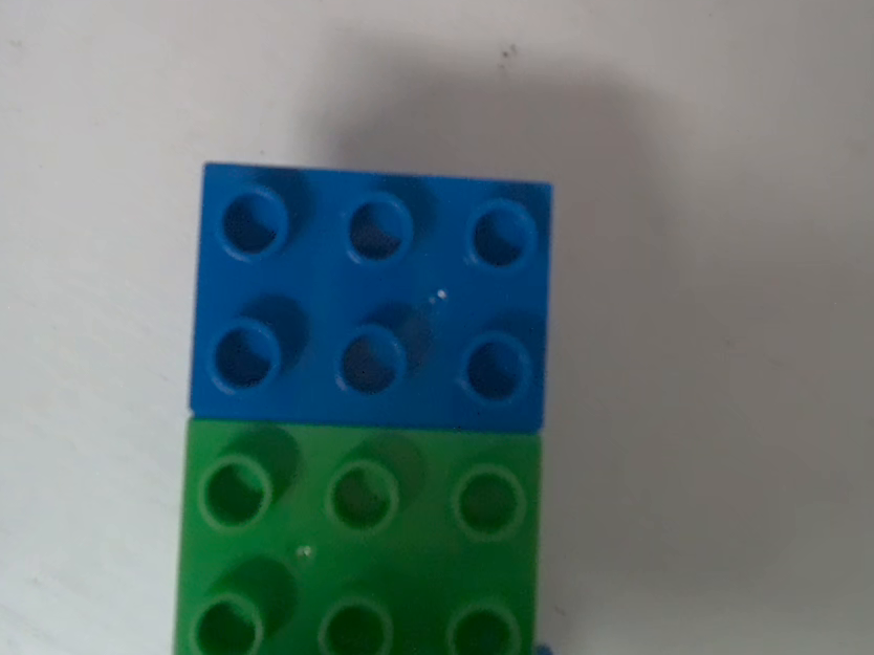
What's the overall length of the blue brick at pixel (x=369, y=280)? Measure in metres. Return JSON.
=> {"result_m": 0.04}
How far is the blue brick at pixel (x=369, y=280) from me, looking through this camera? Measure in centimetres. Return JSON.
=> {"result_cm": 9}
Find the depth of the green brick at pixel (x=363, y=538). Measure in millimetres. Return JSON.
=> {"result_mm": 81}
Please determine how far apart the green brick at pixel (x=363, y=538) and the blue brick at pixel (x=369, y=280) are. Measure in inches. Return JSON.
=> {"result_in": 1}
